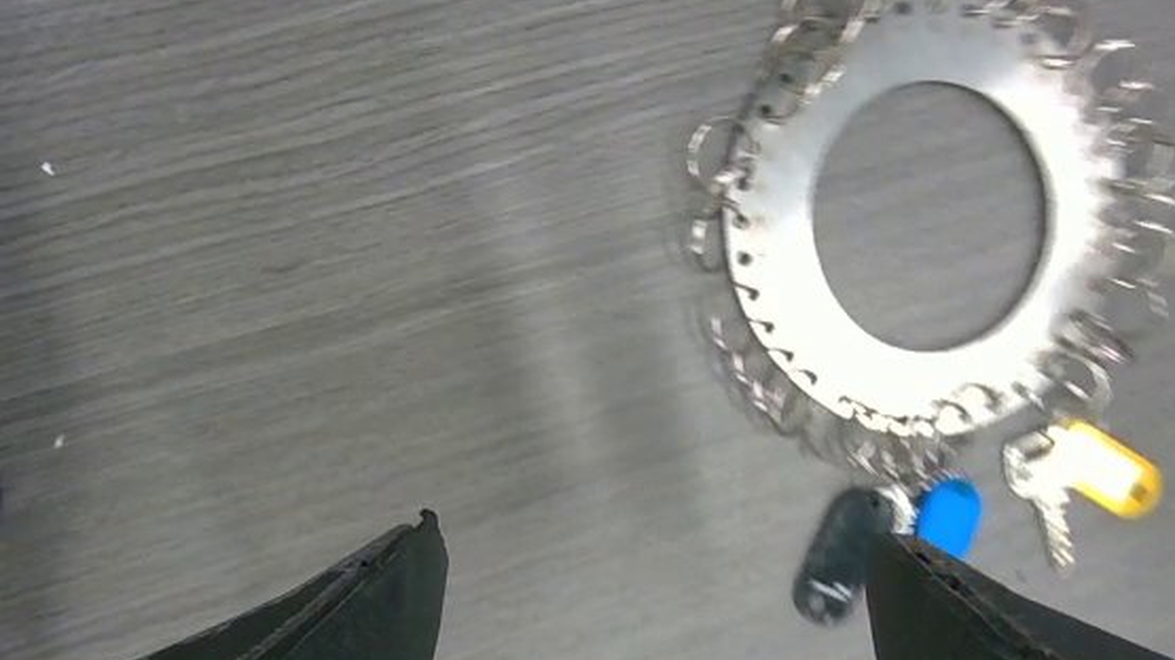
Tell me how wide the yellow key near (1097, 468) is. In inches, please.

0.9 inches

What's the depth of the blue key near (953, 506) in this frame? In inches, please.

11.1 inches

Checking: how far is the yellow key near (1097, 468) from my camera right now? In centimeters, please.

29.2 centimeters

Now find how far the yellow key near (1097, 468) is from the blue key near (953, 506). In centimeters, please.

5.7 centimeters

